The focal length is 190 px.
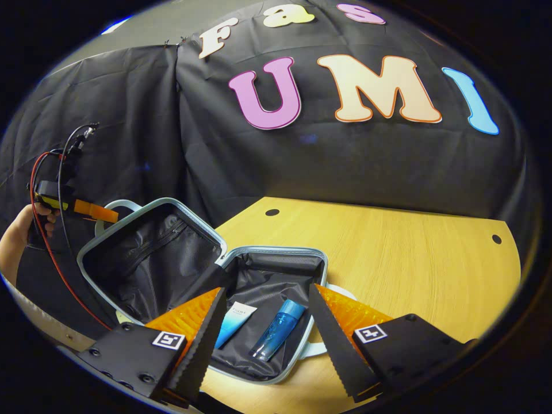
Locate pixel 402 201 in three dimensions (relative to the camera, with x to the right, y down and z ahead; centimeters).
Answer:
(46.1, -2.6, 55.9)

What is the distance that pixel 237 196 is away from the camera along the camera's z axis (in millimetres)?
935

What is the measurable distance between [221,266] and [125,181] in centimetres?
64.4

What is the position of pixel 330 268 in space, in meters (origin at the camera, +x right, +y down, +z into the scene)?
(0.129, 0.161, 0.399)

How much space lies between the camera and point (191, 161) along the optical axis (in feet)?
2.890

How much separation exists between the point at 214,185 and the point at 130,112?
2.112 feet

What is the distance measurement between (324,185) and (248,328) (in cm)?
58.7

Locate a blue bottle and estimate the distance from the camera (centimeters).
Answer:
(278,336), 22.6 centimeters

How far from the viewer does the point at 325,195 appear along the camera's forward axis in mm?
702

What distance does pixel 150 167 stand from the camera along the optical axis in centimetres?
70.7

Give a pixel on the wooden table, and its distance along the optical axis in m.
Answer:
[383, 253], 0.405 m

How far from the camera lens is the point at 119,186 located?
583mm

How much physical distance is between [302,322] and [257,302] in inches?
4.21

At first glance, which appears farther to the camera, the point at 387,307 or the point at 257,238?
the point at 257,238

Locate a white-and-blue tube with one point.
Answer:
(236, 324)

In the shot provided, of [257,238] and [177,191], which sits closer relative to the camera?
[257,238]

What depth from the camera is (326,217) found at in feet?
2.023

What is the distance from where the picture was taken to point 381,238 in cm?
45.8

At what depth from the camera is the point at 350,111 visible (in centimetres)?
48.4

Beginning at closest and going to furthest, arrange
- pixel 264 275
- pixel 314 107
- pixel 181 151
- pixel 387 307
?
1. pixel 387 307
2. pixel 264 275
3. pixel 314 107
4. pixel 181 151

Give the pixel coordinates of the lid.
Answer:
(154, 259)
